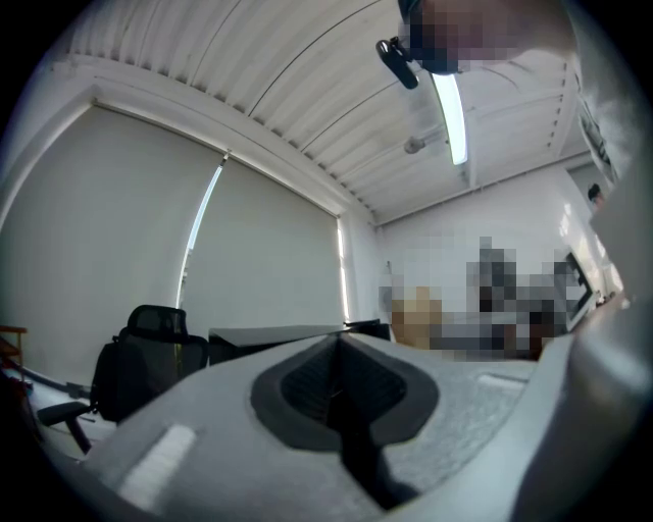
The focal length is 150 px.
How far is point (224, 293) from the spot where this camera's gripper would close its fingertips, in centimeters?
123.1

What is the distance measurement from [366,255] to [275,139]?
79.99 inches

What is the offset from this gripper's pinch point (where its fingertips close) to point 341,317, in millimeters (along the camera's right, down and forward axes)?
(115, 710, 1799)

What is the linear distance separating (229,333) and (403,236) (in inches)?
116.80

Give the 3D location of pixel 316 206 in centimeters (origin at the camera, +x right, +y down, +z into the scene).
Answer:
(-21.4, -75.1, 212.7)

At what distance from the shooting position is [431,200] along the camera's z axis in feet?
7.77

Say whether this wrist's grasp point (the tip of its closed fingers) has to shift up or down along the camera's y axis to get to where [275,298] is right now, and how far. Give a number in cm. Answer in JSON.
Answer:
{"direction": "down", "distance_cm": 30.6}

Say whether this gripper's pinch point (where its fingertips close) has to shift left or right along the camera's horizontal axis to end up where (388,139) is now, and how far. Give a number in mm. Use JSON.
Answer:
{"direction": "right", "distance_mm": 662}

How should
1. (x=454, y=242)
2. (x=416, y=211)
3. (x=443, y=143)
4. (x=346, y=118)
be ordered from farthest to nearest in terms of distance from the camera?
1. (x=416, y=211)
2. (x=454, y=242)
3. (x=443, y=143)
4. (x=346, y=118)

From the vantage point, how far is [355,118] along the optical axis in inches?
50.26

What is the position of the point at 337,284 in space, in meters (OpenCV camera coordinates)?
(0.072, 0.350, 2.017)

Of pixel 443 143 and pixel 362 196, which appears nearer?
pixel 443 143

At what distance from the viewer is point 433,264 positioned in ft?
7.55

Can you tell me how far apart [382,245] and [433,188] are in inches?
55.64

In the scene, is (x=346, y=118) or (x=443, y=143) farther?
(x=443, y=143)

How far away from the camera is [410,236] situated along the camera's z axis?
2.64m

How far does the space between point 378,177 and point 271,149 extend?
1.51 m

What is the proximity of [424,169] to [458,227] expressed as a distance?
111.4 cm

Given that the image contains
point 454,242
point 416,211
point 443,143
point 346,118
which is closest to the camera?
point 346,118

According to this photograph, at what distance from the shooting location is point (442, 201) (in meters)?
2.22

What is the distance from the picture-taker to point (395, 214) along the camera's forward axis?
2764 millimetres

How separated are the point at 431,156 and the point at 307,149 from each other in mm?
1664

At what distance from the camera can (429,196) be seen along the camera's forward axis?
2.39 meters

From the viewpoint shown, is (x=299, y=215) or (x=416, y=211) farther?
(x=416, y=211)

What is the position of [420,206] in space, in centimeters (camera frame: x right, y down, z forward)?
(160.0, -94.2, 246.2)

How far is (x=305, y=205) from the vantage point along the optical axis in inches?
77.00

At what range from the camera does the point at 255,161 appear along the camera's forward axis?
139.4 cm
